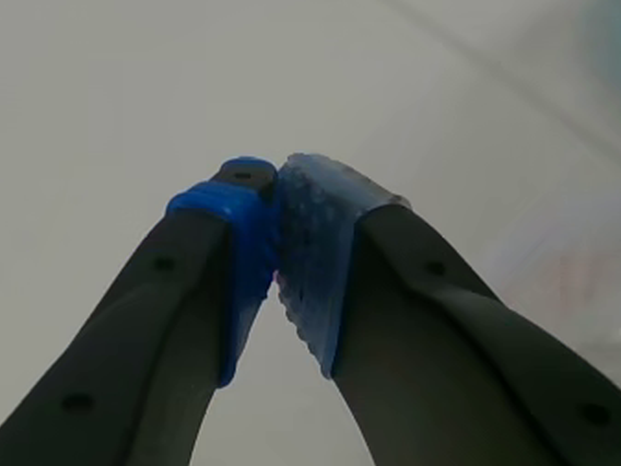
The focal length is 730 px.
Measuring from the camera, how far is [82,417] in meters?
0.062

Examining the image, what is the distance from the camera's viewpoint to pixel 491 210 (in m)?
0.257

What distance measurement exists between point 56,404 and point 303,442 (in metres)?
0.190

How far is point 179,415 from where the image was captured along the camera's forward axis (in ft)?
0.263

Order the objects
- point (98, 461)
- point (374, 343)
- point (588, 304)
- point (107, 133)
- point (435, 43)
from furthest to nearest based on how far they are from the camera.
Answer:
point (107, 133) > point (435, 43) > point (588, 304) > point (374, 343) > point (98, 461)

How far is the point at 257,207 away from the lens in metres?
0.105

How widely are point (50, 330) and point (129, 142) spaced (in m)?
0.085

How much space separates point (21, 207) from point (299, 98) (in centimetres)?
13.1

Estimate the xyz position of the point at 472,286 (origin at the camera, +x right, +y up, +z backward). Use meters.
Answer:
(0.018, -0.006, -0.086)

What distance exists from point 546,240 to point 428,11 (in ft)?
0.339

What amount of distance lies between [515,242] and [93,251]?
16.0 centimetres

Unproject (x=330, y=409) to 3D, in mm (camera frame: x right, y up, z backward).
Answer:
(6, -57, -246)

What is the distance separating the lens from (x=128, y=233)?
0.950ft

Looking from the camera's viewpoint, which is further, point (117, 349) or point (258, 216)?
point (258, 216)

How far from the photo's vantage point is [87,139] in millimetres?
312

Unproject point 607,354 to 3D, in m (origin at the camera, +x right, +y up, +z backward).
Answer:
(0.087, -0.035, -0.232)

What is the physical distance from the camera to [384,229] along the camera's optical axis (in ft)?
0.308

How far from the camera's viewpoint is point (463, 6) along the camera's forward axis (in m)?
0.287

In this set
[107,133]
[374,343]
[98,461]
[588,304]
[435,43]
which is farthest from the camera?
[107,133]

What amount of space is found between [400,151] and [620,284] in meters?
0.083

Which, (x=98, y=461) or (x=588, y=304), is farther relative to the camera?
(x=588, y=304)

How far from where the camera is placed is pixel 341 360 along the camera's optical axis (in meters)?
0.105

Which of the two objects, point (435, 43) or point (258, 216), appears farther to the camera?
point (435, 43)
